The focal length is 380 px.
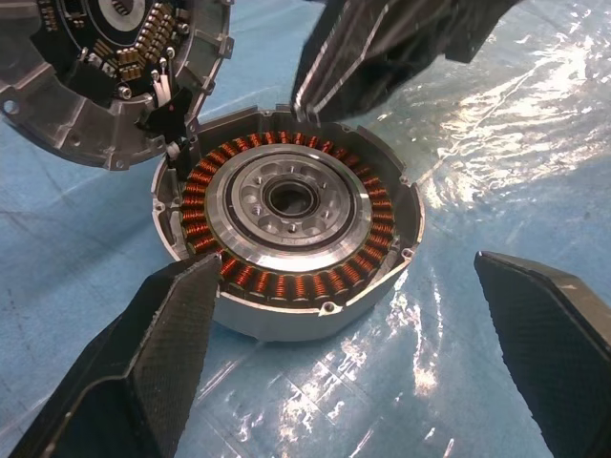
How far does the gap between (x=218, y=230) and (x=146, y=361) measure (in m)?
0.07

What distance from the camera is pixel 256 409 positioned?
121 millimetres

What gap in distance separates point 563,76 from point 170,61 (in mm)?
306

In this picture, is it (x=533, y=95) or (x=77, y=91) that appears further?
(x=533, y=95)

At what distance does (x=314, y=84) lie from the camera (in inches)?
3.47

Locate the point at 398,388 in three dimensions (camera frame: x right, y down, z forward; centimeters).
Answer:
(3.2, 5.6, 13.2)

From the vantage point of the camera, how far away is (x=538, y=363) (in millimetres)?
74

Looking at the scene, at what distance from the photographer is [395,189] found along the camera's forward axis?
5.80 inches

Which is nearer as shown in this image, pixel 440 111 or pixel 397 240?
pixel 397 240

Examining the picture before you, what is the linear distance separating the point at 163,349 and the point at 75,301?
8.5cm

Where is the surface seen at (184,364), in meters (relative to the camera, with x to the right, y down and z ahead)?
(-0.025, 0.027, 0.077)

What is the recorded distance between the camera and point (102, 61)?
102 millimetres

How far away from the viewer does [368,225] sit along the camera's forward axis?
0.441 feet

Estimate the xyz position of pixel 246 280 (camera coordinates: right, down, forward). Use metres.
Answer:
(-0.019, 0.015, 0.117)

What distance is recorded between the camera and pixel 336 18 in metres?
0.09

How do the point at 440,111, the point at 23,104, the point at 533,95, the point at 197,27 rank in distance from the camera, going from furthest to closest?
the point at 533,95 > the point at 440,111 > the point at 197,27 > the point at 23,104

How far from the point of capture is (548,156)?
22.8cm

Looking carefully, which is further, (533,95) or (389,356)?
(533,95)

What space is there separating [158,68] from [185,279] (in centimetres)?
7.9

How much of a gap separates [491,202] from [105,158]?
180 millimetres

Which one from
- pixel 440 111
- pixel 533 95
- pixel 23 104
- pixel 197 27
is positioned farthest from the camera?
pixel 533 95

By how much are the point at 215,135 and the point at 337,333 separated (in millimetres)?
91

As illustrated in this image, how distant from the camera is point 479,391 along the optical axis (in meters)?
0.14
